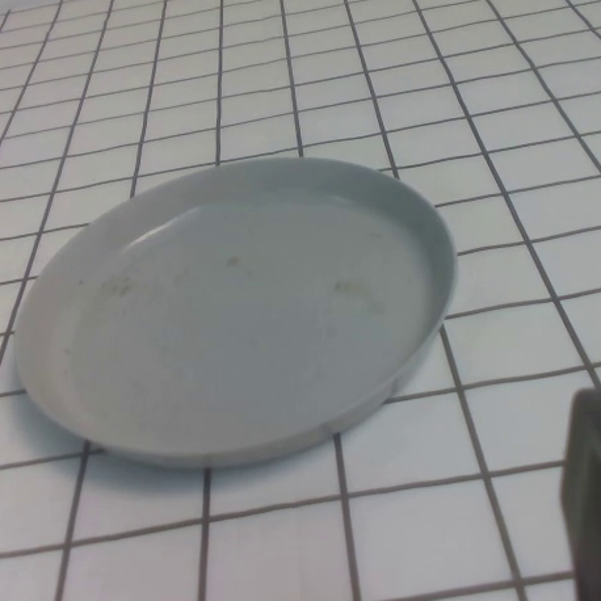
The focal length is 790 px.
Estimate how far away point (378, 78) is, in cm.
53.7
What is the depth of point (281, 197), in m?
0.433
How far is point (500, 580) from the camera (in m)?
0.250
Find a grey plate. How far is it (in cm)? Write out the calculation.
Pixel: (238, 312)
Edge pixels: (17, 361), (455, 267)
Size in pixels = sqrt((455 - 17)**2 + (361 - 267)**2) = 448 px
True size ~ 19.3 cm
Distance from the camera = focal length * true size / size in pixels = 790 * 19.3 / 448 = 34.0 cm
